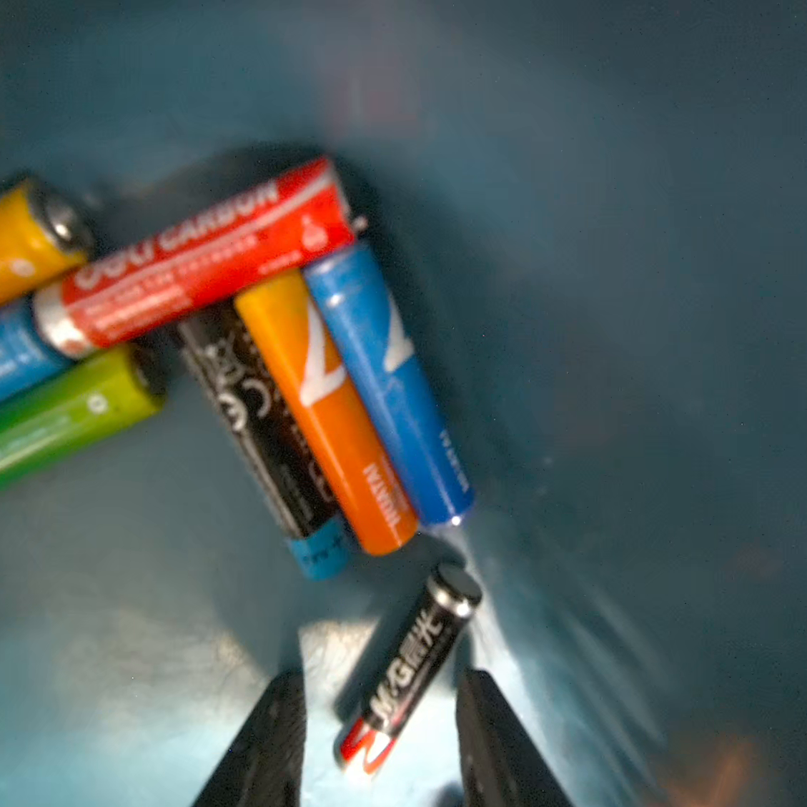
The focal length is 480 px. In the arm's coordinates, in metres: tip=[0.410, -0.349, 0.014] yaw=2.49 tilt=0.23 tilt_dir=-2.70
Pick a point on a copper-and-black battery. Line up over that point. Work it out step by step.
Copper-and-black battery: pixel (448, 599)
Spot straight below the gripper: (388, 695)
Gap right in the picture ≈ 0.011 m
Gap up in the picture ≈ 0.021 m
Picture right, in the arm's axes = (cos(yaw), sin(yaw)) = (cos(2.49), sin(2.49)) = (-0.795, 0.606)
Picture up, in the arm's axes = (-sin(yaw), cos(yaw)) = (-0.606, -0.795)
Move = gap right × picture right + gap up × picture up = 0.011 × (-0.795, 0.606) + 0.021 × (-0.606, -0.795) = (-0.021, -0.010) m
New position = tip + move = (0.410, -0.349) + (-0.021, -0.010) = (0.389, -0.359) m
Length of the move = √((-0.021)² + (-0.010)²) = 0.023 m
Lined up already (within 0.02 m)? 0.023 ≥ 0.02, so no
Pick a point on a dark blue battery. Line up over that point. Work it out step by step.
Dark blue battery: pixel (353, 298)
Spot straight below the gripper: (388, 695)
Gap right in the picture ≈ -0.005 m
Gap up in the picture ≈ 0.071 m
Picture right, in the arm's axes = (cos(yaw), sin(yaw)) = (cos(2.49), sin(2.49)) = (-0.795, 0.606)
Picture up, in the arm's axes = (-sin(yaw), cos(yaw)) = (-0.606, -0.795)
Move = gap right × picture right + gap up × picture up = -0.005 × (-0.795, 0.606) + 0.071 × (-0.606, -0.795) = (-0.039, -0.059) m
New position = tip + move = (0.410, -0.349) + (-0.039, -0.059) = (0.371, -0.408) m
Length of the move = √((-0.039)² + (-0.059)²) = 0.071 m
Lined up already (within 0.02 m)? 0.071 ≥ 0.02, so no
